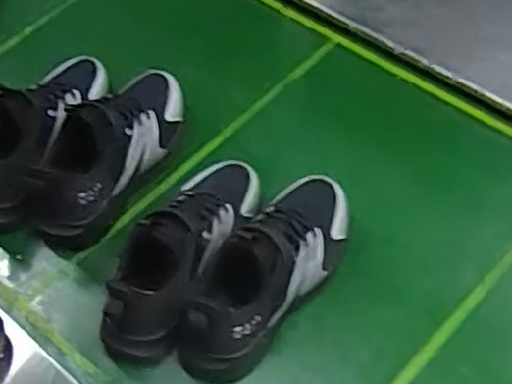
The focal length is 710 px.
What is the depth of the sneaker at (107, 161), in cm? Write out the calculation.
Opposite edges: (167, 72), (38, 234)
Actual span across the line of sight ≈ 23.1 cm
Apparent span = √((167 − 38)² + (234 − 72)²) = 207 px
Distance from the camera = focal length × actual span ÷ apparent span = 710 × 23.1 ÷ 207 = 79.2 cm
